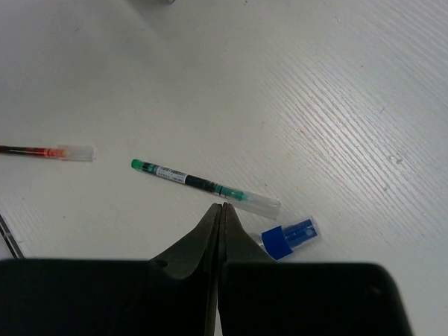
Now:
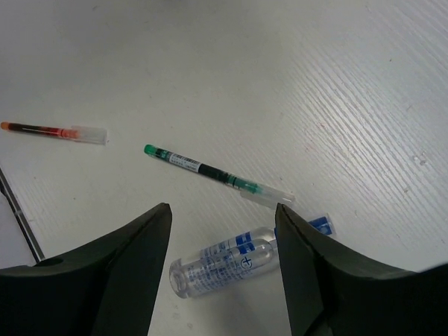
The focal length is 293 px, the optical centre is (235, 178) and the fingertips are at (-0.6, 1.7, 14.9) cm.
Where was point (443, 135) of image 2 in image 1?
[416, 134]
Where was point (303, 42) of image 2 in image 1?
[279, 53]
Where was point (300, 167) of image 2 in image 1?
[284, 172]
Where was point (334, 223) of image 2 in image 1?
[319, 225]
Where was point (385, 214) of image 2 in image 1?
[367, 213]
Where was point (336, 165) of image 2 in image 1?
[318, 168]
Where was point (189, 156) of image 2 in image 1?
[175, 168]
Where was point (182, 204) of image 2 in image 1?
[171, 216]
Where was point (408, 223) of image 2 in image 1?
[389, 221]
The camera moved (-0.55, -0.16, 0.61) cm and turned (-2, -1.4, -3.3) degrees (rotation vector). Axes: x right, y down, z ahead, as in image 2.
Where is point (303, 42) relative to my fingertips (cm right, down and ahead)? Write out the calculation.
Match in image 1: (279, 53)
Lens distortion: small
With the camera's turn undone = (279, 53) rotated by (2, 1.4, 3.3) degrees = (295, 43)
Parallax in x = 295 - 303 = -8 px, too small to triangulate
Depth ≈ 23.5 cm
Right of the camera ≈ 5.6 cm
Down from the camera ≈ -11.1 cm
From the fingertips = (right, down, depth) - fingertips = (5.6, -11.1, 23.5) - (-0.6, 1.7, 14.9) = (6.2, -12.8, 8.6) cm
Between the fingers? no
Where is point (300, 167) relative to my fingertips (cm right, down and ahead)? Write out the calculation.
Match in image 1: (284, 172)
Lens distortion: small
With the camera's turn undone = (284, 172) rotated by (2, 1.4, 3.3) degrees = (292, 165)
Parallax in x = 292 - 300 = -8 px, too small to triangulate
Depth ≈ 23.0 cm
Right of the camera = (x - centre x) * depth / focal length = (300 - 235) * 23.0 / 293 = 5.1 cm
Down from the camera = (y - centre y) * depth / focal length = (167 - 178) * 23.0 / 293 = -0.9 cm
From the fingertips = (right, down, depth) - fingertips = (5.1, -0.9, 23.0) - (-0.6, 1.7, 14.9) = (5.7, -2.6, 8.1) cm
Between the fingers? no
